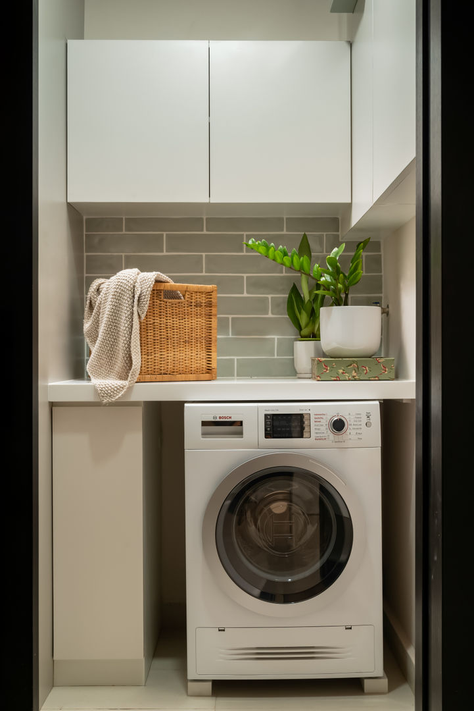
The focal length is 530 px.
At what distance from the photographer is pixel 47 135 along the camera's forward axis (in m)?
1.78

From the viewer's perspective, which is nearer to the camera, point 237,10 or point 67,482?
point 67,482

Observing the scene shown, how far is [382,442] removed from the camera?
2.23 meters

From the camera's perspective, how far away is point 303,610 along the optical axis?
1.64 meters

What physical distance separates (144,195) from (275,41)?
2.48 ft

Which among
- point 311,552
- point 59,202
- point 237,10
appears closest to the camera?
point 311,552

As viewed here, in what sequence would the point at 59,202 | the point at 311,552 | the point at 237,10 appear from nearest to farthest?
the point at 311,552, the point at 59,202, the point at 237,10

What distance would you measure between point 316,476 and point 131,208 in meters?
1.27

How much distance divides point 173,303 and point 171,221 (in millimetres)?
622

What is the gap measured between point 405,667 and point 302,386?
1011 mm

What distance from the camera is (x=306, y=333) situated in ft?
7.20

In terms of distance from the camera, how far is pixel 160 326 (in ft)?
6.01

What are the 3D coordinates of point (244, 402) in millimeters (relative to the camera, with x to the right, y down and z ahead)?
(24, 155, 1743)

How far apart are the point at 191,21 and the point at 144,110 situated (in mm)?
639

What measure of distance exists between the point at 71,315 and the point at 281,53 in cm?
128

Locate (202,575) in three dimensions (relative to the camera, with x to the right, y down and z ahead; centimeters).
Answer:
(-11, 69, 167)

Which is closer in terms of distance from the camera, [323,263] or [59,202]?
[59,202]

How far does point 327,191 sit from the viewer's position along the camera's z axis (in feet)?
6.65

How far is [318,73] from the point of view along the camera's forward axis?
2.01 metres

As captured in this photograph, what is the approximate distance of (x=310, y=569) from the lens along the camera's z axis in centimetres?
164

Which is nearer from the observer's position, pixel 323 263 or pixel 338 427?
pixel 338 427

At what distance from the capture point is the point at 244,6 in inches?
90.9

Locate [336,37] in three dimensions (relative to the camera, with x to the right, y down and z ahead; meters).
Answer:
(0.43, -1.38, 2.30)
